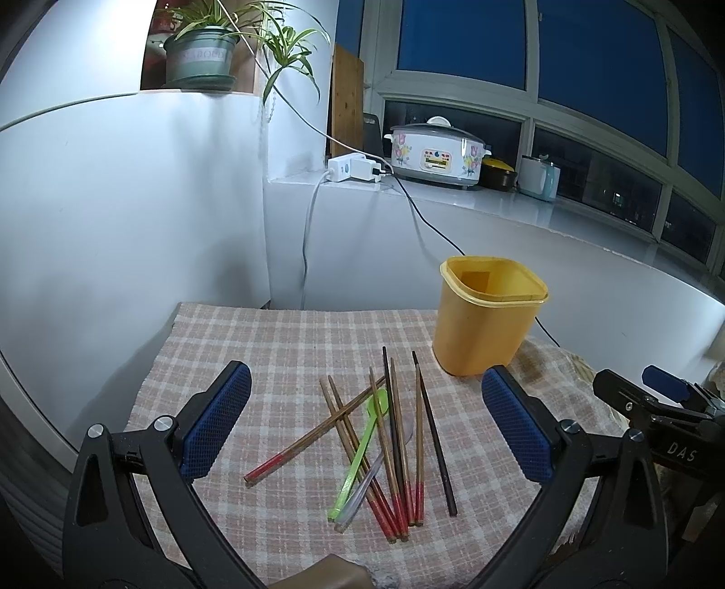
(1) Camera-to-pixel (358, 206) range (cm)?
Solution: 54
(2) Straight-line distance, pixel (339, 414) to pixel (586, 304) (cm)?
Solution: 54
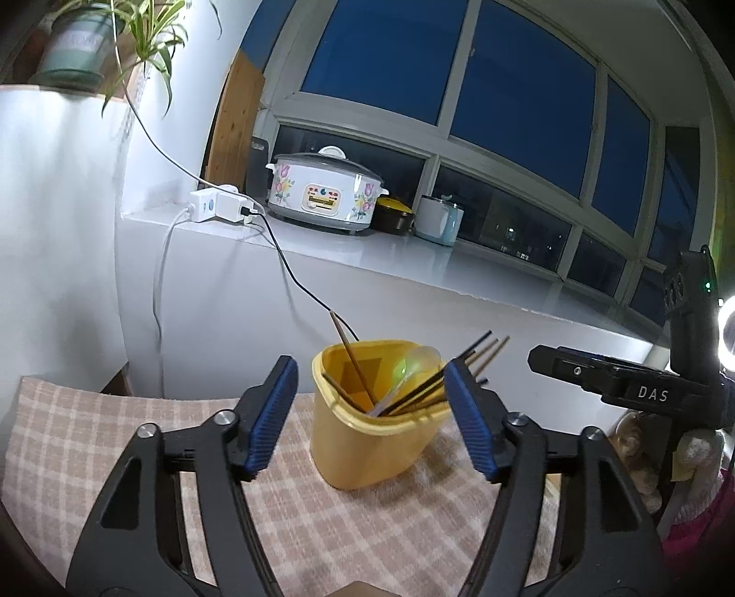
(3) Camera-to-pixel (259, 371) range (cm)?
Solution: 47
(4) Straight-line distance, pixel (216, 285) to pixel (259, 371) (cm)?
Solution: 17
